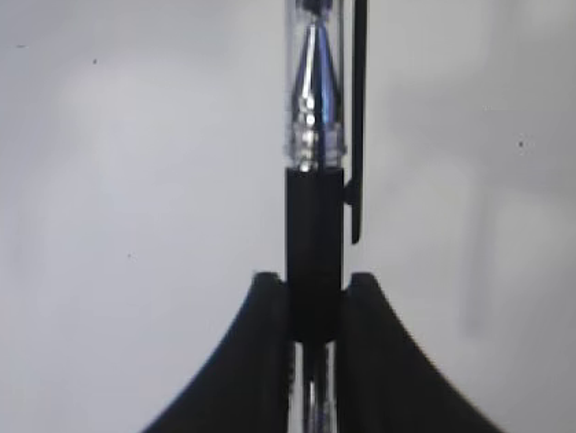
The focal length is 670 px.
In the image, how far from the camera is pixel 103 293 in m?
0.32

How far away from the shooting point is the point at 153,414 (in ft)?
1.00

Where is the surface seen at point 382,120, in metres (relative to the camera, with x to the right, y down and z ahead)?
(0.043, -0.043, 0.299)

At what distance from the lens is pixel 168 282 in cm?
31.0

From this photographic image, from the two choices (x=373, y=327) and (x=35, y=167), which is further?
(x=35, y=167)

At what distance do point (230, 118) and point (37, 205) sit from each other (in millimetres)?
100

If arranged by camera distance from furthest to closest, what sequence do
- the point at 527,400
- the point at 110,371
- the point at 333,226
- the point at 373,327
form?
the point at 110,371, the point at 527,400, the point at 333,226, the point at 373,327

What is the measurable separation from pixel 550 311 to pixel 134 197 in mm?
189

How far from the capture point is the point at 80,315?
1.039ft

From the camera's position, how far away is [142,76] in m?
0.32

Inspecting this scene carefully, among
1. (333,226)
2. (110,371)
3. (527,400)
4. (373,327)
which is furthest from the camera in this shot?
(110,371)

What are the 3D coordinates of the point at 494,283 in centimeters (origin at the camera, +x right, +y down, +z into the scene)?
(8.7, 2.8, 28.4)

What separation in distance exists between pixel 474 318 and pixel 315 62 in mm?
201

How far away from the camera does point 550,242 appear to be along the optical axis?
0.28m

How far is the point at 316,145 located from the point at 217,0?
0.750ft

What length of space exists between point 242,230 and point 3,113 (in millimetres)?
134

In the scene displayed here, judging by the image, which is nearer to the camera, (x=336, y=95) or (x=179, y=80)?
(x=336, y=95)

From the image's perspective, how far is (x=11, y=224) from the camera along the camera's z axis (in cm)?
32.7

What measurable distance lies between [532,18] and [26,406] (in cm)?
28.4

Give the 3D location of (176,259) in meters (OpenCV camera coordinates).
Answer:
(-0.050, 0.019, 0.310)

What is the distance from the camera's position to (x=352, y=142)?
0.986 ft

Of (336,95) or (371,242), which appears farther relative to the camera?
(371,242)

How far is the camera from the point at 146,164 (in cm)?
31.7
